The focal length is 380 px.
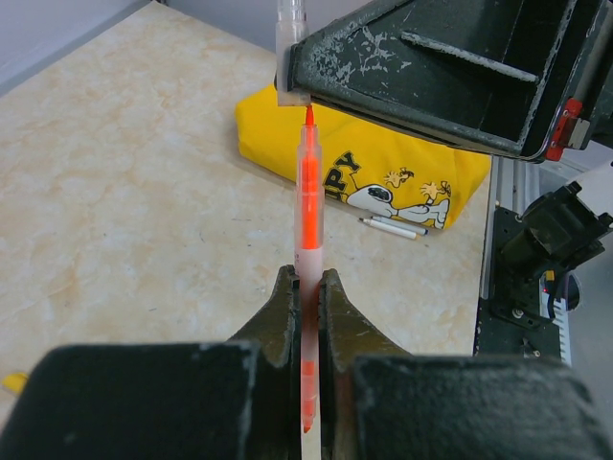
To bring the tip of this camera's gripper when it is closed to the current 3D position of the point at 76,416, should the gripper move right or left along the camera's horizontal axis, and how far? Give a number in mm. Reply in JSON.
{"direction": "left", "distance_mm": 20}

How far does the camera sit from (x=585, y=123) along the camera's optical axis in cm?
11.7

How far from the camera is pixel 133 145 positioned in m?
0.508

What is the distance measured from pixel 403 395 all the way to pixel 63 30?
2.541ft

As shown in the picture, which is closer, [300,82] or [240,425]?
[240,425]

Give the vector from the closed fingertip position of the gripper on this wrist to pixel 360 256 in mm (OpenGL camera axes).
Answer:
(64, -15, -345)

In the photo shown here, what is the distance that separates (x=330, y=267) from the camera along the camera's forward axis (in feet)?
1.556

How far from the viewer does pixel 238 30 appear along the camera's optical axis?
2.369ft

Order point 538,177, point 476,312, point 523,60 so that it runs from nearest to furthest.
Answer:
point 523,60, point 476,312, point 538,177

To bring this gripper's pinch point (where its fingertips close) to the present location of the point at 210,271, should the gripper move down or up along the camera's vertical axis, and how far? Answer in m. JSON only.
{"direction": "down", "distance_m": 0.028}

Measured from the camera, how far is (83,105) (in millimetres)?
527

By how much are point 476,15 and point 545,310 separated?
0.503 m

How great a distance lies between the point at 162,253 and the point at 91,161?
167 mm

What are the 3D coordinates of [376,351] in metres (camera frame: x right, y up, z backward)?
(0.013, -0.024, -0.075)

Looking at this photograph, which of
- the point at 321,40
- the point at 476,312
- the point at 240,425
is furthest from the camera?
the point at 476,312

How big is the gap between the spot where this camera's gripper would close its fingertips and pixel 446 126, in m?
0.074

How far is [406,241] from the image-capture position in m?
0.525

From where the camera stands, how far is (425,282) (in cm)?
49.5

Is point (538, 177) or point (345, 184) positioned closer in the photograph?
point (345, 184)

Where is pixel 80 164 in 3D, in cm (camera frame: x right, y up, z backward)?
(-29.4, 8.4, -47.2)

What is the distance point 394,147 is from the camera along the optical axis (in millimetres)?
534

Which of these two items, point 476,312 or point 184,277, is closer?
point 184,277

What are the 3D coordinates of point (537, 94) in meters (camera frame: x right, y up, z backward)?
(0.072, 0.043, -0.117)

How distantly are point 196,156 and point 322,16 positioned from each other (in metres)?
0.361

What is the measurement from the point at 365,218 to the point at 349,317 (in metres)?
0.441

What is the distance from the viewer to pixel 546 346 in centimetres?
47.5

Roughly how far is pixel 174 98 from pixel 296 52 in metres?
0.541
